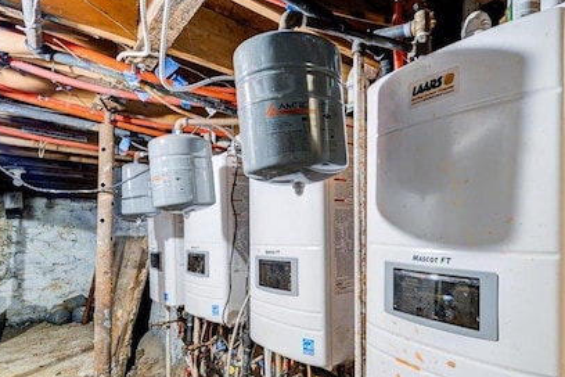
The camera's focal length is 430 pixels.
(1) Now determine: the metal pipe at column 104, row 326 or the cylindrical metal tank at column 291, row 107, which is farther from the camera? Reply in plain English.
Solution: The metal pipe is deeper.
(2) Now determine: the surface at column 557, row 107 or the surface at column 409, row 340, which is farther from the camera? Reply in plain English.
Solution: The surface at column 409, row 340 is deeper.
(3) Now determine: the surface at column 478, row 155 or the surface at column 198, row 151, which is farther from the camera? Reply in plain English.
Solution: The surface at column 198, row 151 is deeper.
(4) If you measured straight from the metal pipe at column 104, row 326 to the cylindrical metal tank at column 291, row 107 with a ruler, what would you get? Round it. Reply in plain English.
Solution: Looks like 151 cm.
(5) How far are the surface at column 557, row 107 and the surface at column 198, row 151 from each other? Round it. Reply in plain English.
Solution: Estimated: 132 cm.
(6) Please estimate how far the surface at column 478, row 155 lies from the surface at column 409, row 340. Round it. Reply in plain English.
Solution: 41 cm
